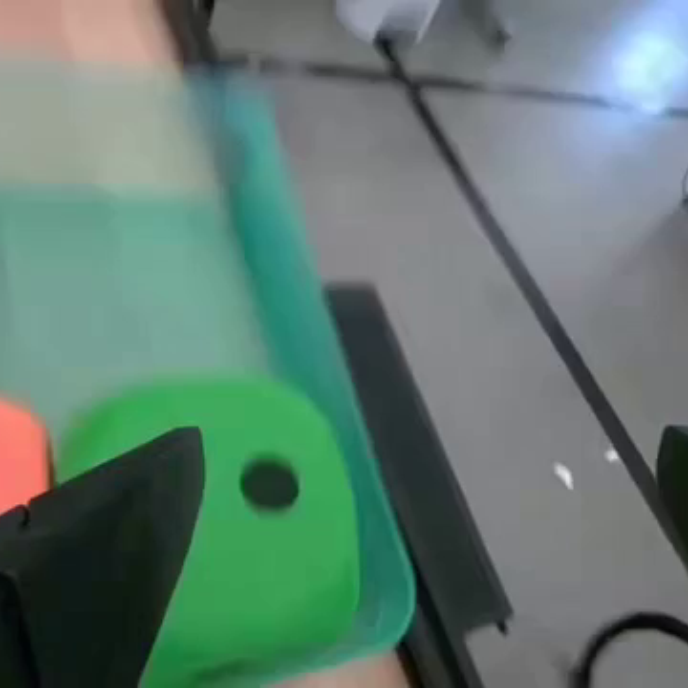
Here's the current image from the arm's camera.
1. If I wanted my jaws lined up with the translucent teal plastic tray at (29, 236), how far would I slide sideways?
17.1 cm left.
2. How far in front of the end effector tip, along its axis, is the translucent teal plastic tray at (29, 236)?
Around 20.3 cm.
